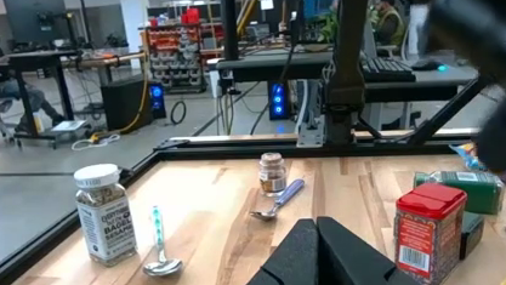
Prompt: If the camera were centred on the lid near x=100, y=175 and should pan to centre the light-blue handle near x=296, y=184, which pan direction would be an error, left or right?
a. right
b. left
Response: b

Prompt: A vertical partition drawn in the image halfway between the light-blue handle and the lid splits the picture in two. Which part holds the lid: right or left?
a. left
b. right
Response: a

Prompt: Suppose one were moved onto the camera's line of sight to the other, both keeping their distances. Which of the light-blue handle or the lid would do the blocking?
a. the lid
b. the light-blue handle
Response: a

Prompt: If a second camera were placed far out along the first camera's view direction, facing back at it, which object would it see as more distant, the light-blue handle or the lid?
a. the light-blue handle
b. the lid
Response: b

